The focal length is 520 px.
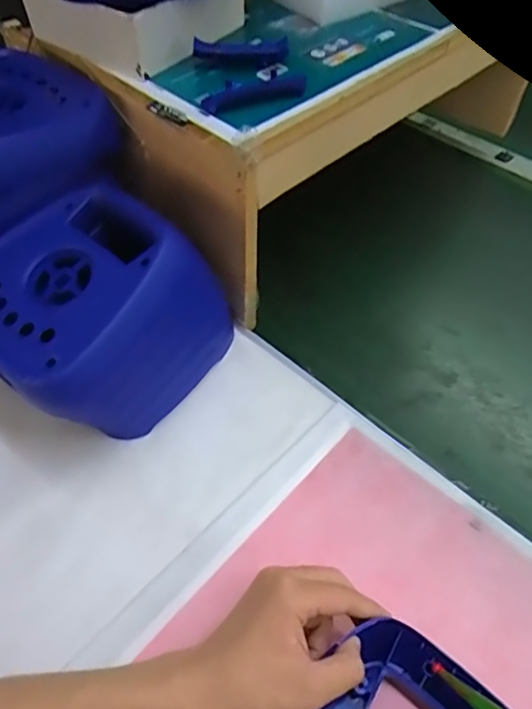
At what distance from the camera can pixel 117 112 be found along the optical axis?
49.0 centimetres

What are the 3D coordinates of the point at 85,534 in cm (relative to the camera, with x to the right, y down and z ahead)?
(-14.0, 14.0, 40.7)

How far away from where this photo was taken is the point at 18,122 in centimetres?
43.7

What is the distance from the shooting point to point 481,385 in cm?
53.1

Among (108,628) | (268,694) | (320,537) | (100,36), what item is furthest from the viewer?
(100,36)

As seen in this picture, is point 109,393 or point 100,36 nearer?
point 109,393

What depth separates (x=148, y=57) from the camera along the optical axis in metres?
0.46

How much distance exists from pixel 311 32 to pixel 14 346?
0.41 metres

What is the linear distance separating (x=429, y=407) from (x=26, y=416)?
1.233ft

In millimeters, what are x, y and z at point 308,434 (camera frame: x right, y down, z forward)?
(38, 72, 474)

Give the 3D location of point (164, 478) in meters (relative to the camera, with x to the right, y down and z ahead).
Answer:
(-0.085, 0.104, 0.440)

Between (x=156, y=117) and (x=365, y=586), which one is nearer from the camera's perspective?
(x=365, y=586)

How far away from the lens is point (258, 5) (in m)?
0.56

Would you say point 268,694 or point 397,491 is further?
point 397,491

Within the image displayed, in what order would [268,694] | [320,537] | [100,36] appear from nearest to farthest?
[268,694], [320,537], [100,36]

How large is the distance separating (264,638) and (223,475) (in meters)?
0.15

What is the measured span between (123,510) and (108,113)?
0.35 metres

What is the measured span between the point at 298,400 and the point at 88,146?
29.7 centimetres

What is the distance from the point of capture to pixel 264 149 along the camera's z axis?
0.40m

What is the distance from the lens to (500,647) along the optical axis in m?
0.38

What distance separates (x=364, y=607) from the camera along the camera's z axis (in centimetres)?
33.6

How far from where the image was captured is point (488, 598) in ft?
1.31

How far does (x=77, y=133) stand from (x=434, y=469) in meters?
0.42
